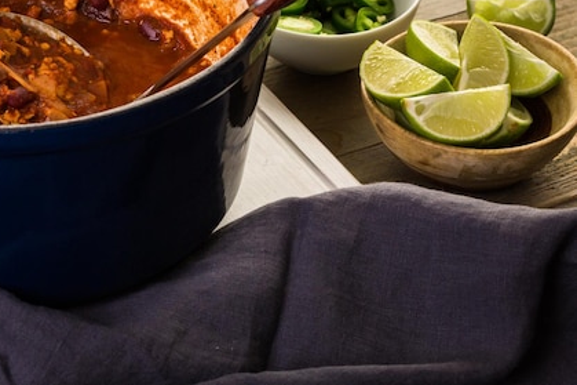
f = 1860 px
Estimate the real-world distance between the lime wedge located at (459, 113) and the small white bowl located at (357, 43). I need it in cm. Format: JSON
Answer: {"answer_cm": 8.6}
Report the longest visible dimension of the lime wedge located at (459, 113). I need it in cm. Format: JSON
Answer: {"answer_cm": 5.4}
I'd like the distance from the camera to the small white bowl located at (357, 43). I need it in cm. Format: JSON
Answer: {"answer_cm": 103.1}
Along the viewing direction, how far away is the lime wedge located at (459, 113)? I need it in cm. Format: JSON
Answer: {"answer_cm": 97.0}
